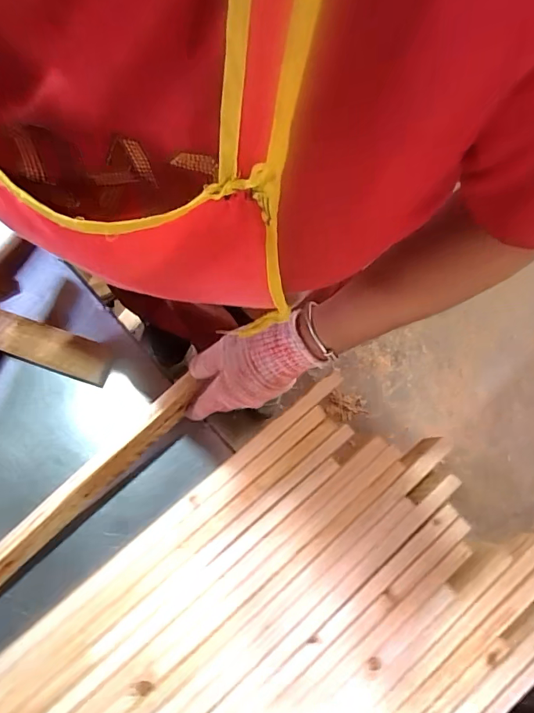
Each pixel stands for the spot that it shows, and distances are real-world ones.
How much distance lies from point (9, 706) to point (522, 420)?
4.988ft

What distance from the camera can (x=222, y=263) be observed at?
0.773ft

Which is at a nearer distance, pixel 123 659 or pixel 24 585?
pixel 123 659

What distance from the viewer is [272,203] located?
19.1 centimetres

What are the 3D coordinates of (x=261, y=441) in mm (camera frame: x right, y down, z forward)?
(-8, 99, 494)

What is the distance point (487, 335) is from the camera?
4.732 ft

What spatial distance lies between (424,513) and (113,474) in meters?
0.35

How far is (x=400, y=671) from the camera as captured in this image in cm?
44.6

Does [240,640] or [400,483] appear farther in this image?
[400,483]

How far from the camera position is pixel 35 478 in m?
0.51

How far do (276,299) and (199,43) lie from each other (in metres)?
0.13

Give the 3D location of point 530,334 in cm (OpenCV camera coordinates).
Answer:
(83.1, -6.3, 146.0)

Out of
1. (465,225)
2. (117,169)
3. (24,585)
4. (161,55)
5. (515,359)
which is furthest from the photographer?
(515,359)

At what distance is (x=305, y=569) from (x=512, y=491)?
1.19m

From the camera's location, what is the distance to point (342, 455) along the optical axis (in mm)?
498

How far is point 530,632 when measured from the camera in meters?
0.47

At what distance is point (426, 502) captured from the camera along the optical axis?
0.49m

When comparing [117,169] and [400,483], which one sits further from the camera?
[400,483]

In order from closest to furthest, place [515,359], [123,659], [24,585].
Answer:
[123,659], [24,585], [515,359]

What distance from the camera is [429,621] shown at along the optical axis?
45.9 centimetres

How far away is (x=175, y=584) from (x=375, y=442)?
0.893 ft

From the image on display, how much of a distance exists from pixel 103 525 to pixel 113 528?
0.01m

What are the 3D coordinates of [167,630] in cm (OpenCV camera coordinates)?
(-10.5, 28.7, 42.8)
